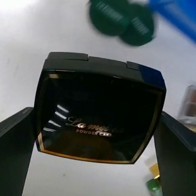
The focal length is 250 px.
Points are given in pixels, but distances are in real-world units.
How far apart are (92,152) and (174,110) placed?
22.8 centimetres

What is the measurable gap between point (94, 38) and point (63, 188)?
0.207 metres

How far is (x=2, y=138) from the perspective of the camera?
0.103 m

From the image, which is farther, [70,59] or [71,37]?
[71,37]

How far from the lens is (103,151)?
0.460 ft

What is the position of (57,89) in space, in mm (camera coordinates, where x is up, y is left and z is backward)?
(4, 20, -122)

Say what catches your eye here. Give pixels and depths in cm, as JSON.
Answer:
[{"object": "black square compact", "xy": [99, 116], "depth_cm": 12.8}]

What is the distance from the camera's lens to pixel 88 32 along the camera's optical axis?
284 millimetres

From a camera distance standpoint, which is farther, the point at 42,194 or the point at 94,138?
the point at 42,194

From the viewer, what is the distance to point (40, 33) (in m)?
0.274

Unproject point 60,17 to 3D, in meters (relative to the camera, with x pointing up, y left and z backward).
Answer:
(0.089, 0.042, -0.272)

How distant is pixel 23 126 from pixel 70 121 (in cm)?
2.4

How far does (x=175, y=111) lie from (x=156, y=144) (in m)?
0.214

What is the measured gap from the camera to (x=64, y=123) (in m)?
0.131

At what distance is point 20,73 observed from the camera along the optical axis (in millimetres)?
285

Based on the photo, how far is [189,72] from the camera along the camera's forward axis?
1.068ft

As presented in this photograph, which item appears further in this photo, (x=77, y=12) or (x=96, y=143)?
(x=77, y=12)

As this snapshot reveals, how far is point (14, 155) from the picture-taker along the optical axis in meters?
0.117
